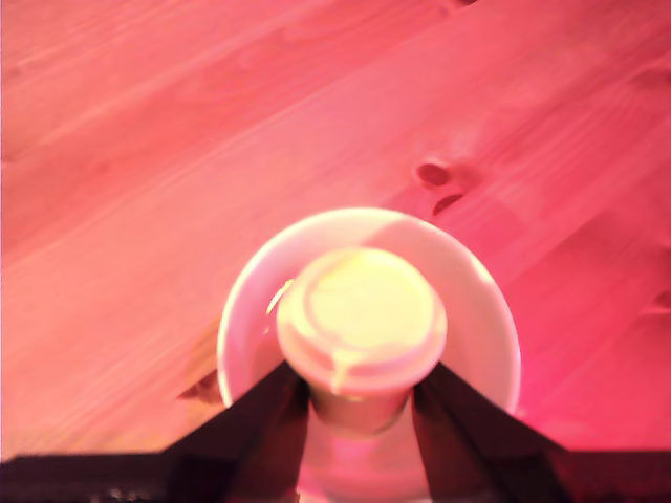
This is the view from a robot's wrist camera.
**Question:** How far is the cup seen at (x=477, y=283) from where the picture was taken? No need to be exact. Write numbers in words.
**Answer:** Fourteen centimetres

**Question:** Tell me: the spot at (x=366, y=59) or the spot at (x=522, y=303), which is nearer the camera?
**Answer:** The spot at (x=522, y=303)

**Question:** What distance is the spot at (x=469, y=457) from the camera at? No need to be exact. Write numbers in words.
**Answer:** Eight centimetres

**Question:** Give the depth of the spot at (x=431, y=399) relative to the camera. No need to be exact. Write numbers in words.
**Answer:** Ten centimetres

